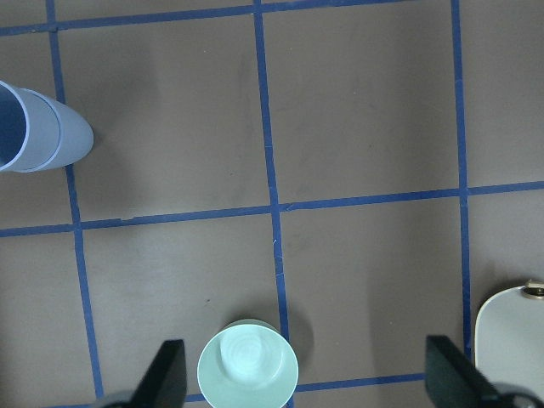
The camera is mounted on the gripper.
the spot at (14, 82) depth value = 468 mm
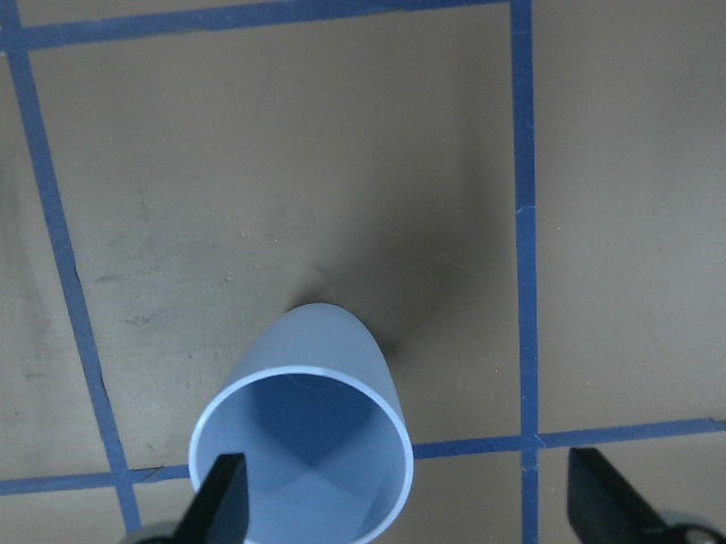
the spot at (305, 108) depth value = 253 mm
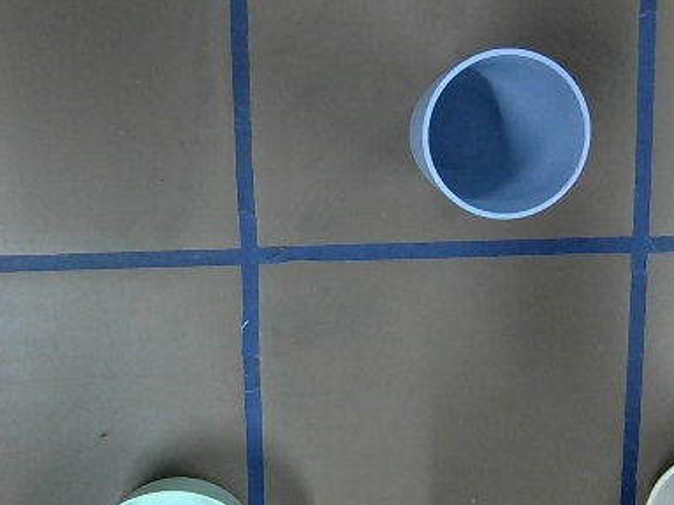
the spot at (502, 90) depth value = 462 mm
